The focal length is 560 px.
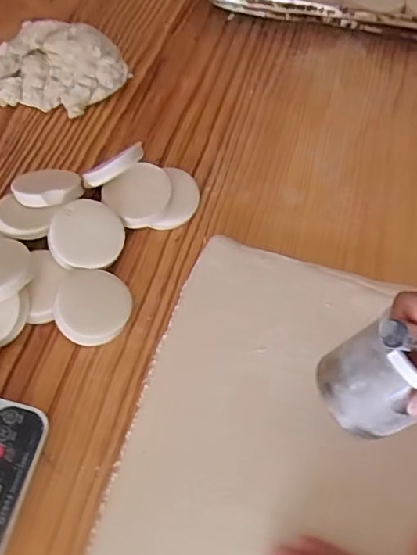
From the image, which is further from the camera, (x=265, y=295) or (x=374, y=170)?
(x=374, y=170)

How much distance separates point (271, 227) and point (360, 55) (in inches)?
10.98

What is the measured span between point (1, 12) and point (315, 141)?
1.416 ft

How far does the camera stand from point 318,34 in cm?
73.5

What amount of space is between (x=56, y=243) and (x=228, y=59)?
0.352m

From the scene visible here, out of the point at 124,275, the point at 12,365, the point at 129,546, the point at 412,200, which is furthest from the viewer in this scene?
the point at 412,200

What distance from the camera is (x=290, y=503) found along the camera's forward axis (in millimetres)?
458

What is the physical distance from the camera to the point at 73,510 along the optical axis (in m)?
0.453

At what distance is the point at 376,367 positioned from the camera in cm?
39.9

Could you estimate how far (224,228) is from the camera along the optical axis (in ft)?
2.007

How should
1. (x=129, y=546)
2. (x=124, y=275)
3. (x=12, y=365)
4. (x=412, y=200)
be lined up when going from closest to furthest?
1. (x=129, y=546)
2. (x=12, y=365)
3. (x=124, y=275)
4. (x=412, y=200)

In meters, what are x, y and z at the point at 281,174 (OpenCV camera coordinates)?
(0.081, -0.115, 0.643)

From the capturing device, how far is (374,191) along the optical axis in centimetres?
63.6

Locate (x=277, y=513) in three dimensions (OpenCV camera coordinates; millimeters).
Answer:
(56, 193, 455)

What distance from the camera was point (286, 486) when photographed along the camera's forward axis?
0.463 m

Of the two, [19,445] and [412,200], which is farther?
[412,200]

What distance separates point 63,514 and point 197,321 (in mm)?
209

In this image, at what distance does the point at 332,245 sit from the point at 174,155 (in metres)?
0.208

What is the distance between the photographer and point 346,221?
2.016 ft

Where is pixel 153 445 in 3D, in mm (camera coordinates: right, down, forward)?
(-47, 144, 475)

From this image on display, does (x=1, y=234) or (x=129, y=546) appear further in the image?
(x=1, y=234)

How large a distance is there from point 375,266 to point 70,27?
0.436 meters

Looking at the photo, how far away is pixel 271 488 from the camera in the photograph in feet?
1.519
